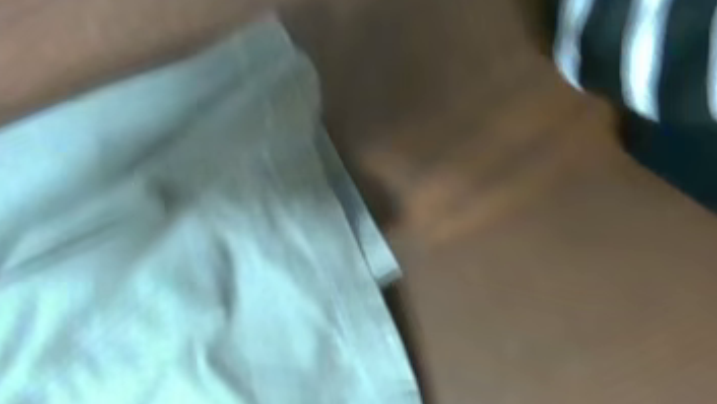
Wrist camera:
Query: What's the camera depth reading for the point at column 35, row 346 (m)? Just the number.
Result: 0.302
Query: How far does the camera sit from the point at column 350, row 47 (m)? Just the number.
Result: 0.313
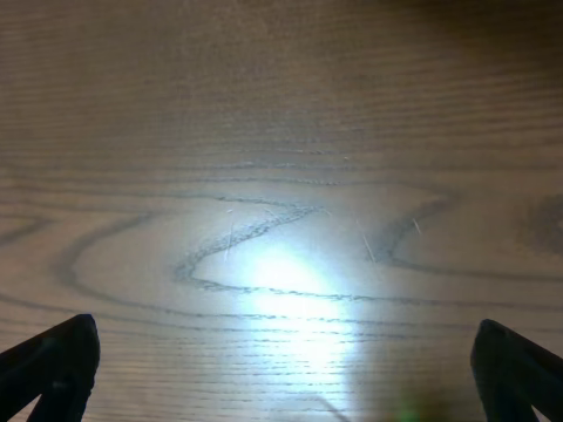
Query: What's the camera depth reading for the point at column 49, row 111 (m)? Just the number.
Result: 0.256
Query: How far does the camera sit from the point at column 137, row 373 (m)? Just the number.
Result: 0.303
